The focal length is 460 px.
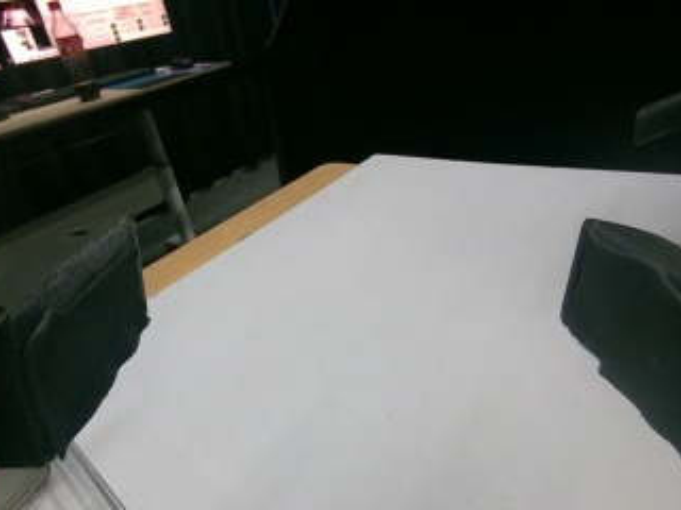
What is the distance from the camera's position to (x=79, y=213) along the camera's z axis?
1.633 meters

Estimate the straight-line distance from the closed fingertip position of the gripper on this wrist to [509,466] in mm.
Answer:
193

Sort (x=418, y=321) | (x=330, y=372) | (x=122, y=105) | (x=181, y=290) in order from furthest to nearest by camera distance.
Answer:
(x=122, y=105) > (x=181, y=290) > (x=418, y=321) > (x=330, y=372)

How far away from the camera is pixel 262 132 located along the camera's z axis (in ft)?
8.627

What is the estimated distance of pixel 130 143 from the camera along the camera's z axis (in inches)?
76.54

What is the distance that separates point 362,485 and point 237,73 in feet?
4.308

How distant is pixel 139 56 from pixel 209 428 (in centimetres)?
212.0

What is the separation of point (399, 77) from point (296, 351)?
118.9 centimetres

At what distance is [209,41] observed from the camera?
2222mm

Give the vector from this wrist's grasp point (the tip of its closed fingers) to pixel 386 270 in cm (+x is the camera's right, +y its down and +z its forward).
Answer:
(3.6, 1.2, 31.2)

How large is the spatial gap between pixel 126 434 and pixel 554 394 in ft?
0.895

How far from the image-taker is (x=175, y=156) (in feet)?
7.442

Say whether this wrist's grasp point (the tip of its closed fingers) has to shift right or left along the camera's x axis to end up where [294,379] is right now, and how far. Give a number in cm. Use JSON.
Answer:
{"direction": "left", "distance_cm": 3.7}

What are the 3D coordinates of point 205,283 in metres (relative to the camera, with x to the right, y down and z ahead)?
(-0.133, 0.028, 0.449)

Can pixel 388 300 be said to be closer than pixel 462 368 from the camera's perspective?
No

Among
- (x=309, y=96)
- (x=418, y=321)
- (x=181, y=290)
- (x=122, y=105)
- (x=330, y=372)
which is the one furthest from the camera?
(x=309, y=96)

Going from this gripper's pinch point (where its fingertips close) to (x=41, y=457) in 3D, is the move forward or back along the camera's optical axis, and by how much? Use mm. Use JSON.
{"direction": "back", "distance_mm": 49}

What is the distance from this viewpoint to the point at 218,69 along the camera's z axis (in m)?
1.310

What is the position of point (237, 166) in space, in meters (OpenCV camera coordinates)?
(-0.580, -0.494, 2.565)

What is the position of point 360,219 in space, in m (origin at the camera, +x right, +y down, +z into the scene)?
(0.022, -0.039, 0.518)

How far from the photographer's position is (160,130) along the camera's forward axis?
2.179 meters

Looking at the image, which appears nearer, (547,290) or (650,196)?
(547,290)

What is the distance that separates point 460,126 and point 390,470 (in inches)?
45.45

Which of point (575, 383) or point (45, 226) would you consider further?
point (45, 226)

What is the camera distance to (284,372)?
32.9 cm

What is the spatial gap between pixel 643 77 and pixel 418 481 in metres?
0.962

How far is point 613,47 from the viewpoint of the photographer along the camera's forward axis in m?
0.917
